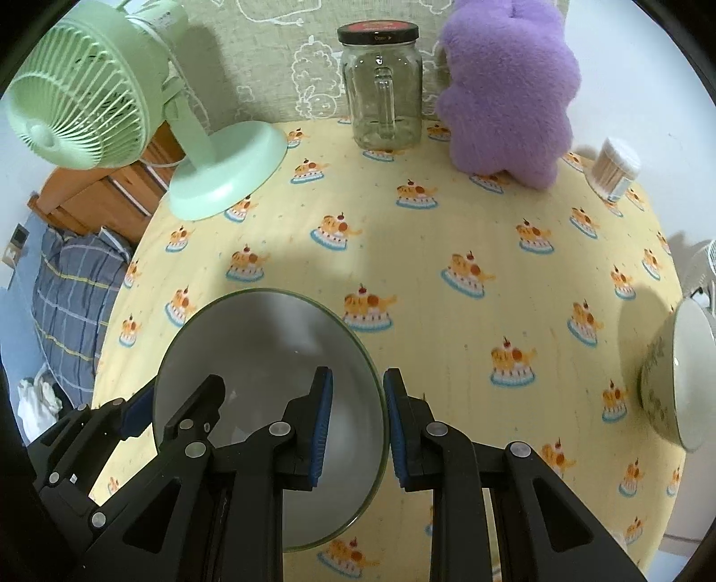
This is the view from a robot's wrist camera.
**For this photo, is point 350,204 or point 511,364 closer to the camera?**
Between point 511,364 and point 350,204, the nearer to the camera turns out to be point 511,364.

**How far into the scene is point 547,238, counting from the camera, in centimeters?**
In camera coordinates, point 547,238 has a depth of 20 cm.

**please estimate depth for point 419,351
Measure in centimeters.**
Looking through the camera, point 419,351 is about 18 cm away.

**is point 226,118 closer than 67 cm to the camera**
yes

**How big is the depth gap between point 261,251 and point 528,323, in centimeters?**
Point 261,251 is farther from the camera than point 528,323 by 5 cm.

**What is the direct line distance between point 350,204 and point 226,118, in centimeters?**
A straight line from point 350,204 to point 226,118 would be 28 cm long.

